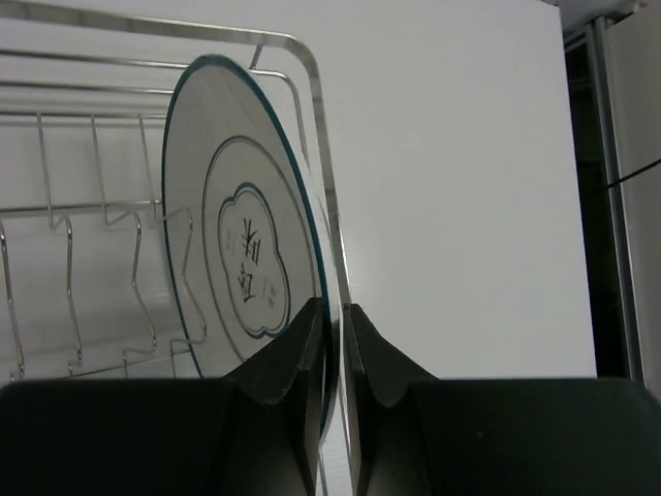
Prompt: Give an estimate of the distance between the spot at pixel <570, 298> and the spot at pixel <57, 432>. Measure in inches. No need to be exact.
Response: about 22 inches

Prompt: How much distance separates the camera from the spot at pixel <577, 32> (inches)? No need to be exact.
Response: about 28 inches

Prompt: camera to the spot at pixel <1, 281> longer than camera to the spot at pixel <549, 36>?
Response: no

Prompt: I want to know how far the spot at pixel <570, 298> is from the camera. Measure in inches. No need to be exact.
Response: about 20 inches

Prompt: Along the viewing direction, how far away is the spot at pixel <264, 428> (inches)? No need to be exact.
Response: about 2 inches

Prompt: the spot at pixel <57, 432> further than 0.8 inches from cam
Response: yes

